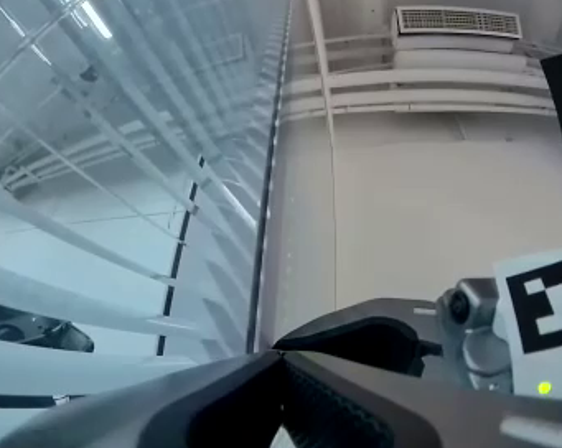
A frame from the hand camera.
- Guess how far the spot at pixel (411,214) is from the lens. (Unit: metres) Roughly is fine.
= 1.9
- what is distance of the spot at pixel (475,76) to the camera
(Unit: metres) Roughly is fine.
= 1.6
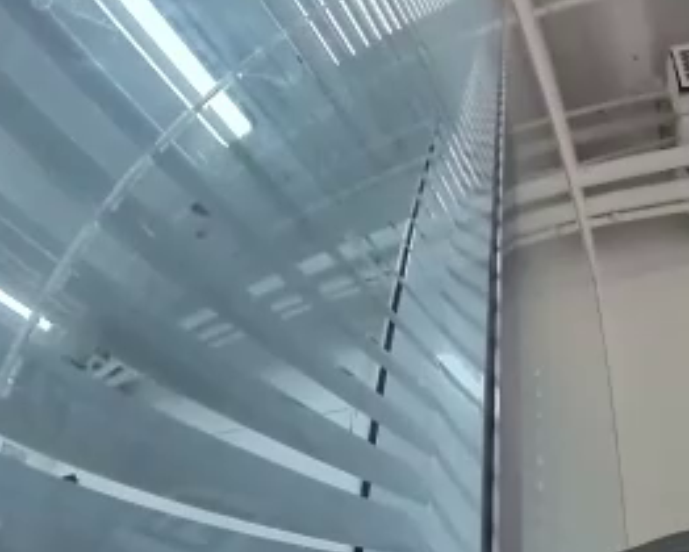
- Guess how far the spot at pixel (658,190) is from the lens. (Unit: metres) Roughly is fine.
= 1.7
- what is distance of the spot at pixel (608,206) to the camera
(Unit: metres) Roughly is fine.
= 1.9
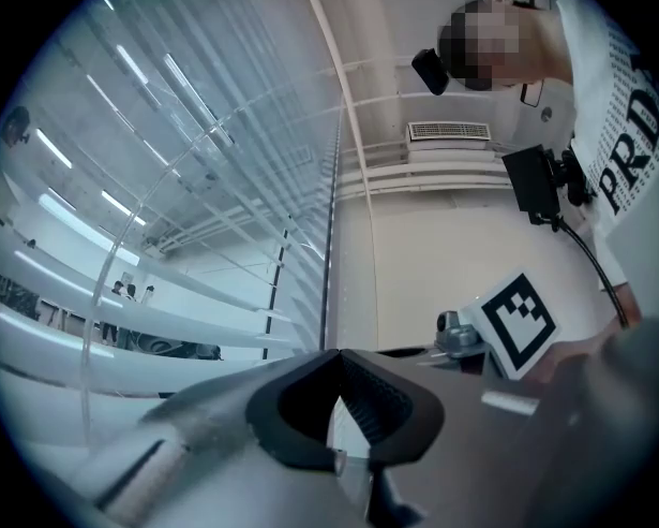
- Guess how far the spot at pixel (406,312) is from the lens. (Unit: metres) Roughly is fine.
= 1.7
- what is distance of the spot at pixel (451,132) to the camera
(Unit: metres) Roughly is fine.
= 1.3
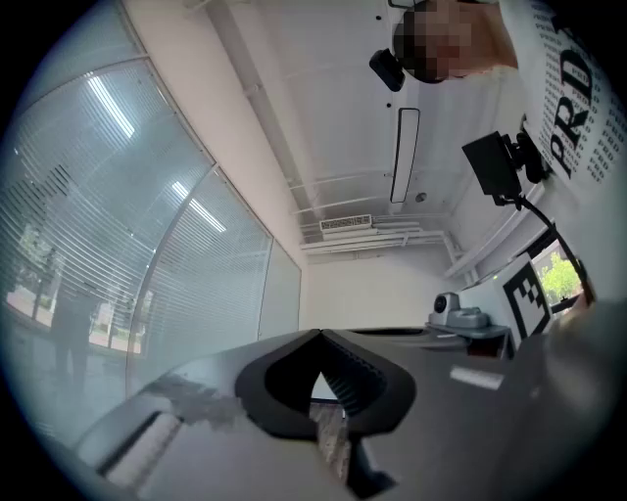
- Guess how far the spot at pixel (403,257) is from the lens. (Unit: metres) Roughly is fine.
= 3.2
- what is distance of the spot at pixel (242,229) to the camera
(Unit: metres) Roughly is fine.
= 1.5
